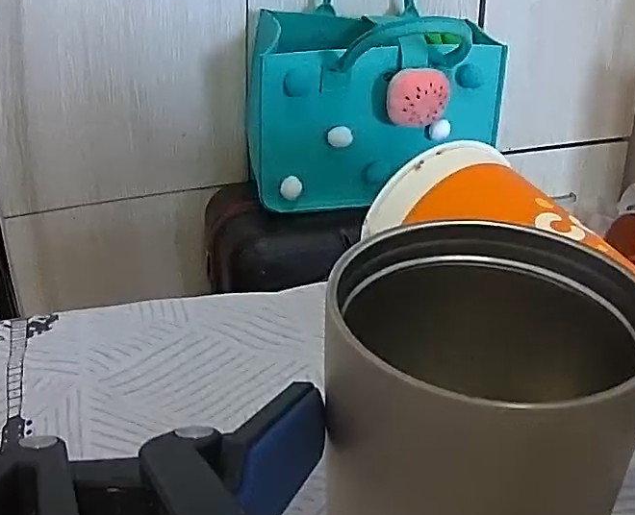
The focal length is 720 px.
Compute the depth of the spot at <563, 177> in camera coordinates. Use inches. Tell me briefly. Roughly 47.2 inches.
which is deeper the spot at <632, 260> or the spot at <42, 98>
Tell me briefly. The spot at <42, 98> is more distant.
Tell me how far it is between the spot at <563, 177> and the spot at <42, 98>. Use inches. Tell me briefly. Around 33.8 inches, point to point.
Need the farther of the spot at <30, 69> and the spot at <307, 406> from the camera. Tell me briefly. The spot at <30, 69> is more distant.
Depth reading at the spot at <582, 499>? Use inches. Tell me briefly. That's 5.0 inches.
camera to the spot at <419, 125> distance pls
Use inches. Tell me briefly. Roughly 31.4 inches from the viewpoint.
